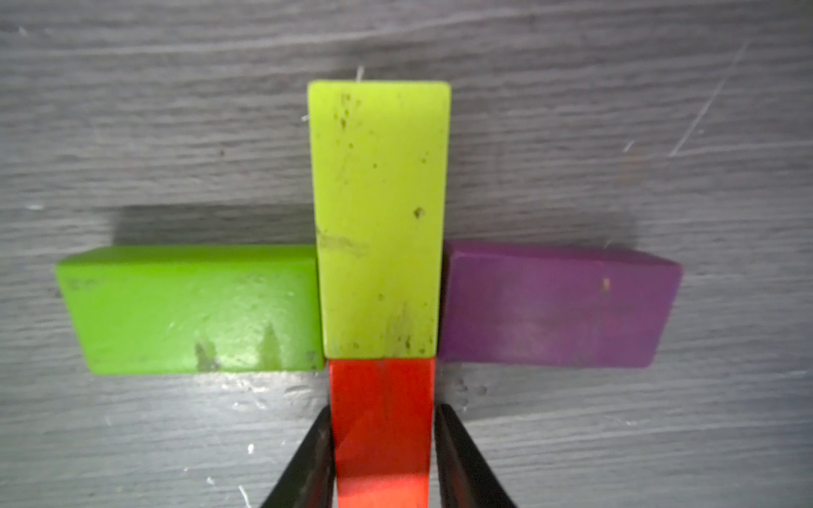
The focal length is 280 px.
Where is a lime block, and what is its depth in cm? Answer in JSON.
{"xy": [379, 211], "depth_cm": 6.1}
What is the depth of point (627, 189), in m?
0.07
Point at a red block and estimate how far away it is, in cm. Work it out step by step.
Position in the image: (380, 443)
Endpoints: (333, 433), (432, 433)
Apparent size = 432 - 333 = 99 px
True size ≈ 2.7 cm
Depth = focal length × true size / apparent size = 280 × 2.7 / 99 = 7.6 cm
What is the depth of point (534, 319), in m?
0.07
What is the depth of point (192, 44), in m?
0.06
